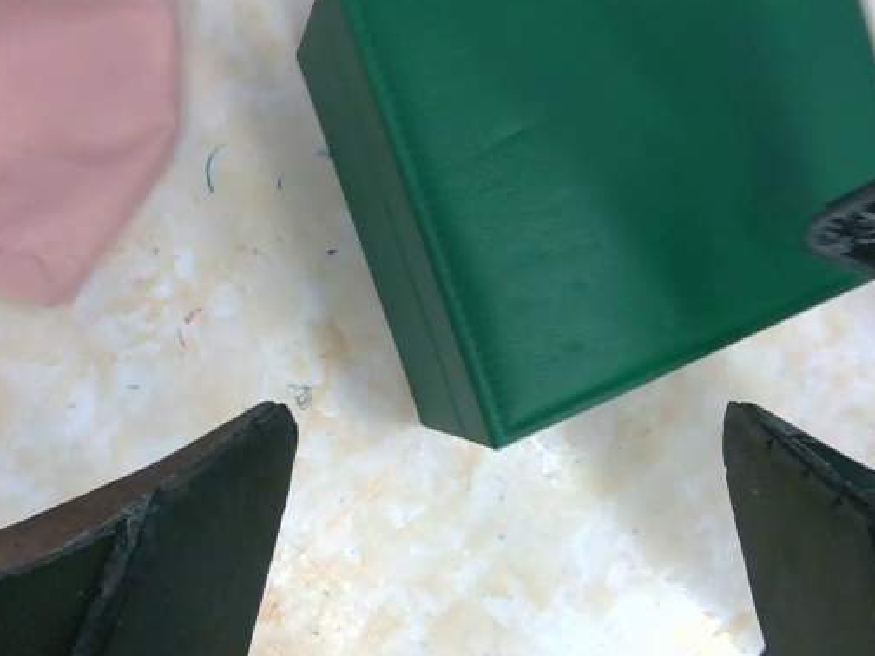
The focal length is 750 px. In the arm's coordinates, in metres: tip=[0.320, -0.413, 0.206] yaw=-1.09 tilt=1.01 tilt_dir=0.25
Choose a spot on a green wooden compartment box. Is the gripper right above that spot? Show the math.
Green wooden compartment box: at (598, 91)
Spot straight below the gripper: (355, 411)
Offset right in the picture ≈ 0.069 m
Offset up in the picture ≈ 0.115 m
Picture right, in the arm's axes = (cos(yaw), sin(yaw)) = (cos(-1.09), sin(-1.09)) = (0.462, -0.887)
Picture up, in the arm's axes = (-sin(yaw), cos(yaw)) = (0.887, 0.462)
Move = offset right × picture right + offset up × picture up = 0.069 × (0.462, -0.887) + 0.115 × (0.887, 0.462) = (0.134, -0.008) m
Goal = tip + move = (0.320, -0.413) + (0.134, -0.008) = (0.454, -0.421) m
Length of the move = √(0.134² + (-0.008)²) = 0.134 m
Lined up (within 0.02 m)? 0.134 ≥ 0.02, so no
